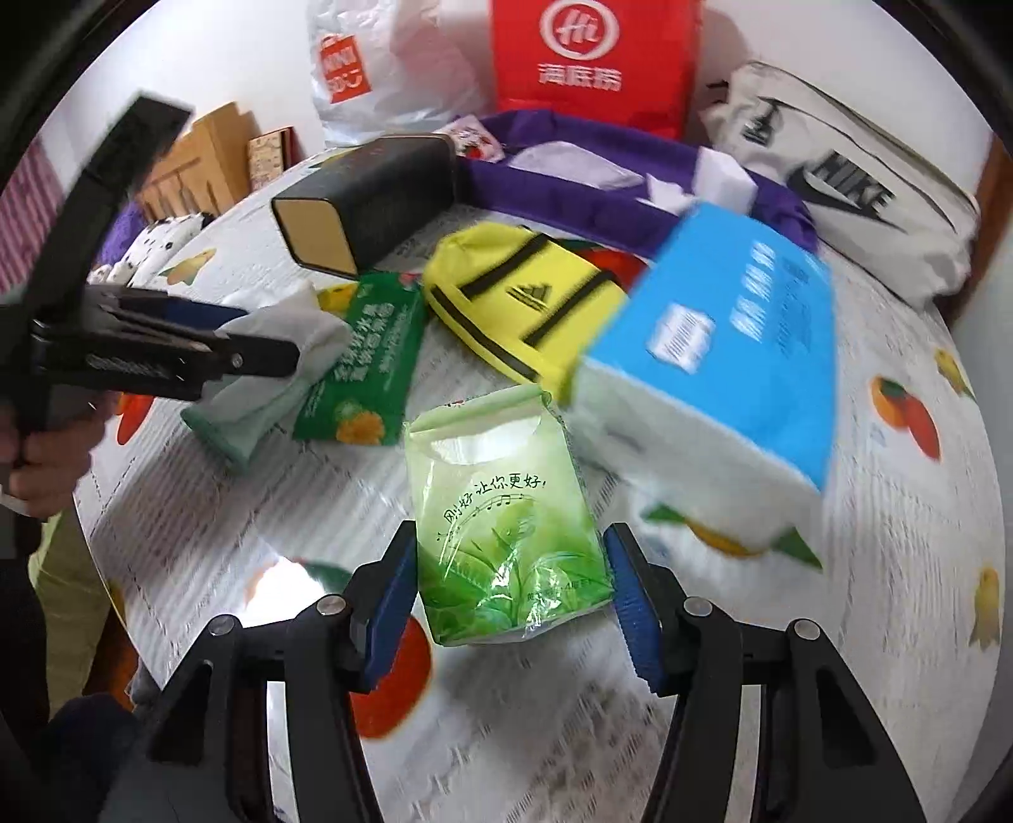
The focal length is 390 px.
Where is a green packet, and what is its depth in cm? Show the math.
Location: (511, 558)
Opposite edges: (418, 541), (584, 494)
Size in the image = sqrt((584 - 418)**2 + (541 - 494)**2) = 173 px
Actual size ~ 5.0 cm
Distance from the camera = focal length * actual size / size in the image = 390 * 5.0 / 173 = 11.3 cm
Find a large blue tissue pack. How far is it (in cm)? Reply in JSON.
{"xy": [704, 392], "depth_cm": 10.1}
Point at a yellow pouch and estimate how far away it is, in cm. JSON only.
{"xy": [522, 301], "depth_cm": 18.4}
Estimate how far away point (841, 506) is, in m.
0.135
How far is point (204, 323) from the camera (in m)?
0.165
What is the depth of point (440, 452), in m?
0.119
